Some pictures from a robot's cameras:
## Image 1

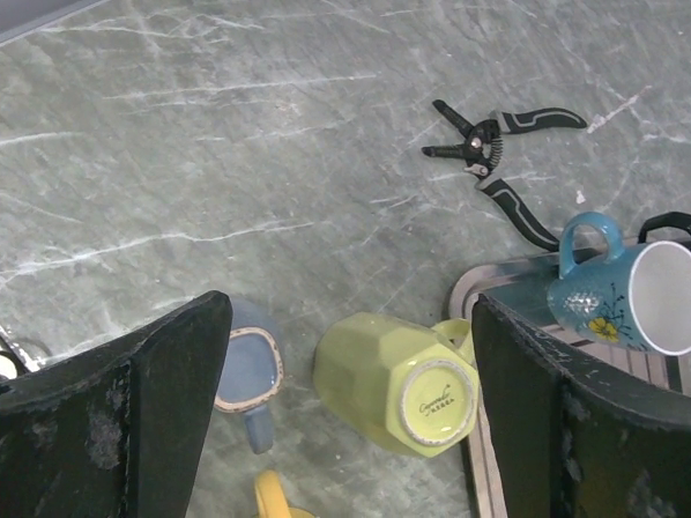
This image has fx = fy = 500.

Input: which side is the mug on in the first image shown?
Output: right
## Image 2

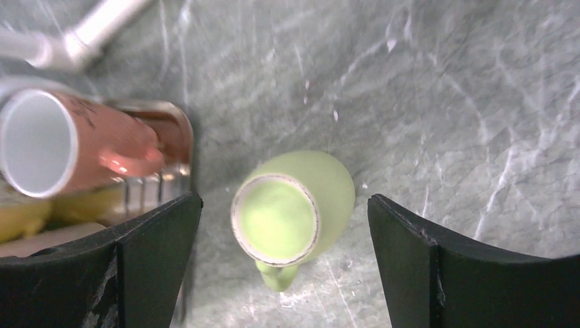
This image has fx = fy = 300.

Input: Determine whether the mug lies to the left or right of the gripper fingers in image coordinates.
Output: left
